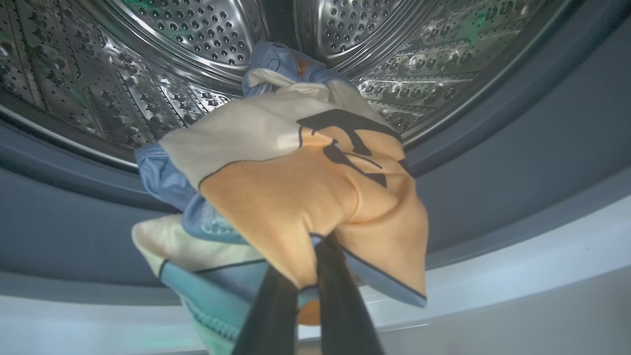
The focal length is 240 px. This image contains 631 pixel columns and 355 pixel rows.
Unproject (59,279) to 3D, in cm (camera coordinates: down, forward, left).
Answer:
(5.1, 10.9, 12.4)

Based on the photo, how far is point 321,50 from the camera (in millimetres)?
349

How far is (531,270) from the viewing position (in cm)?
13.8

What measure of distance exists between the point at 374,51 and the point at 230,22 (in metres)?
0.203

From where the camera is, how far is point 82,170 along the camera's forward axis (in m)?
0.146

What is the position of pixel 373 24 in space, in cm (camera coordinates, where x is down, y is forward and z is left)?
(-20.7, 32.6, -8.1)

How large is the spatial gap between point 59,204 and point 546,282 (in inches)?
11.29

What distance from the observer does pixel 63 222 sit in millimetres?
124

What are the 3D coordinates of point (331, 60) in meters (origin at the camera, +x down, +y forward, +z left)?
(-0.169, 0.358, -0.025)

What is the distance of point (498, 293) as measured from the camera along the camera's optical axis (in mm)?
151

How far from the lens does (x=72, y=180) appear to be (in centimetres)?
14.2

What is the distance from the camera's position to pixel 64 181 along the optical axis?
139 mm

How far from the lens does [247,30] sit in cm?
32.3

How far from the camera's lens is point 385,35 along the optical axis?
1.082ft
